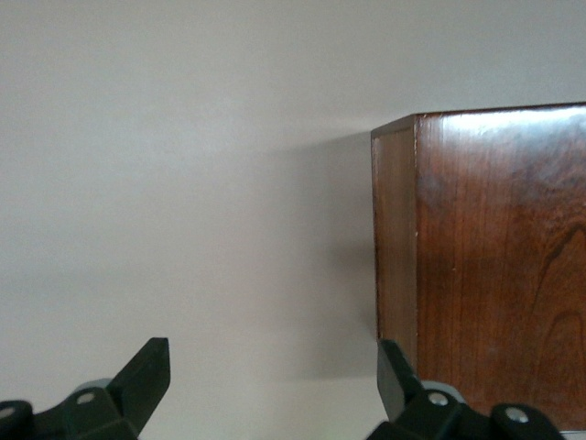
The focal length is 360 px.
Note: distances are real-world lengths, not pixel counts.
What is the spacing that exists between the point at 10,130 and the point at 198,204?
30.9 cm

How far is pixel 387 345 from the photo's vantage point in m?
0.145

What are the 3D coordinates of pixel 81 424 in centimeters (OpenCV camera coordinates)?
(-5.7, 5.3, 9.3)

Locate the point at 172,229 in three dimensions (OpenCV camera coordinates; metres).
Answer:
(-0.197, 0.009, 0.567)

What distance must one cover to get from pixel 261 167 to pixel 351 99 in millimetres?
168

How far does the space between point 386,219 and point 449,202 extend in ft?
0.449

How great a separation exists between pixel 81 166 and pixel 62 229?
4.29 inches

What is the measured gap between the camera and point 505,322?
0.359 m

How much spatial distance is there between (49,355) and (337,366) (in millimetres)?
497

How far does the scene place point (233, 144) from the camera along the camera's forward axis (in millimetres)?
543

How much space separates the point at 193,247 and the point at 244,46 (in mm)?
315

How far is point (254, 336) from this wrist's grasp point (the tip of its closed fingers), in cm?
45.4

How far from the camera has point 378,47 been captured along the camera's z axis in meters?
0.514

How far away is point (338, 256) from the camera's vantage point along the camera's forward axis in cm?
56.9

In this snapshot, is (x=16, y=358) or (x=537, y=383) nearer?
(x=537, y=383)

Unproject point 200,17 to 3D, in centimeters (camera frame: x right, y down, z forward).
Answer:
(-13.9, -29.9, 51.1)

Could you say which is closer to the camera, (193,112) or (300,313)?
(193,112)

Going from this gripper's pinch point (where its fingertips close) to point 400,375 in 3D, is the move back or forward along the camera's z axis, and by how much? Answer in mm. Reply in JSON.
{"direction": "back", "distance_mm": 43}

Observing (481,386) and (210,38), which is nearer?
(481,386)

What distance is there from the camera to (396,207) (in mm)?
416

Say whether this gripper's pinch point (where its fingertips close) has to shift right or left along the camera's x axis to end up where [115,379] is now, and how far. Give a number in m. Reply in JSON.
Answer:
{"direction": "left", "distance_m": 0.050}

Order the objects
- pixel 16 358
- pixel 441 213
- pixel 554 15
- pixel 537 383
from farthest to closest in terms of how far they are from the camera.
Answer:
pixel 16 358
pixel 554 15
pixel 537 383
pixel 441 213

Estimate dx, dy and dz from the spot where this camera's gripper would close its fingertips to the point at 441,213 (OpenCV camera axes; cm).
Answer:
(15.1, -7.3, 17.6)

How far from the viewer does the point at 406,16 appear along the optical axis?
0.506 metres

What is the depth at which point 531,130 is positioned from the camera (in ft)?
1.070

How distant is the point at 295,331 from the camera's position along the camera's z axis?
23.33 inches

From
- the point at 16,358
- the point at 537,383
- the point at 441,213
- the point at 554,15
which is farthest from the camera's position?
the point at 16,358
